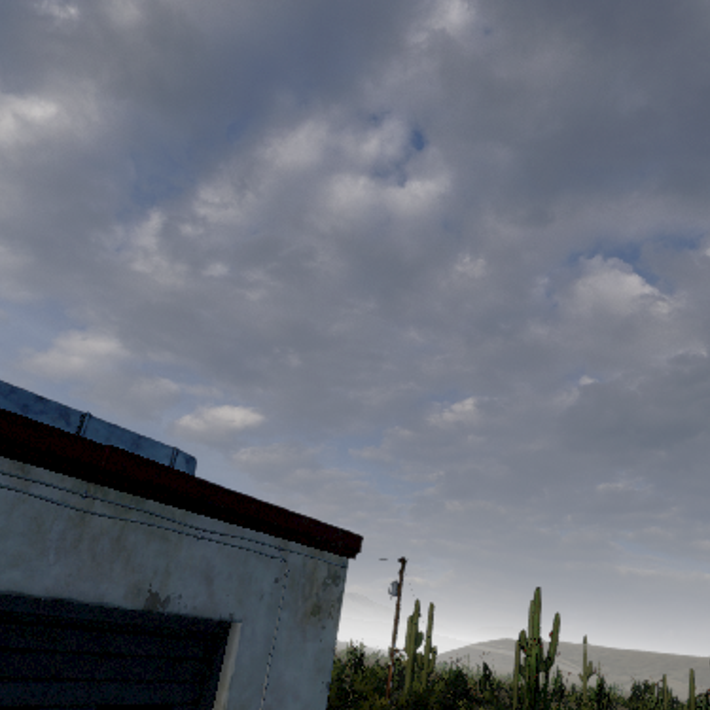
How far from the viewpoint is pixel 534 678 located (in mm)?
27789

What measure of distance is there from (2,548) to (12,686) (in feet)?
3.02

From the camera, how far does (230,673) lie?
16.3 feet

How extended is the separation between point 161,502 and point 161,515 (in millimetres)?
103

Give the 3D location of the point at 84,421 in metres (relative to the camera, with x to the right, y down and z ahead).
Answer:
(-2.42, 0.65, 5.64)

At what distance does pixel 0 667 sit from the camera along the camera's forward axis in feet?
12.5

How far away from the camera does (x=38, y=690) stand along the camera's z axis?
13.0 ft

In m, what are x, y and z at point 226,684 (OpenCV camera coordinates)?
(-1.07, 2.80, 4.94)

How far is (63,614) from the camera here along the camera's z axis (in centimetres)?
412

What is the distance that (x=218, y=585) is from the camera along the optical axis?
5.02 m

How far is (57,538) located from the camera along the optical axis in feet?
13.4

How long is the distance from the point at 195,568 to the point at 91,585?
2.87ft

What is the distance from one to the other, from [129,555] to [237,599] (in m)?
1.15

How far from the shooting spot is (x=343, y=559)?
251 inches

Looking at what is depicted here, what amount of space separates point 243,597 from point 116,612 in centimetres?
114

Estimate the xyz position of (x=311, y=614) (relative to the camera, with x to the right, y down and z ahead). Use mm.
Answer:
(-415, 2617, 5848)

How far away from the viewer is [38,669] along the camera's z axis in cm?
399

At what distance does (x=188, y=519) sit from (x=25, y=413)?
5.51ft
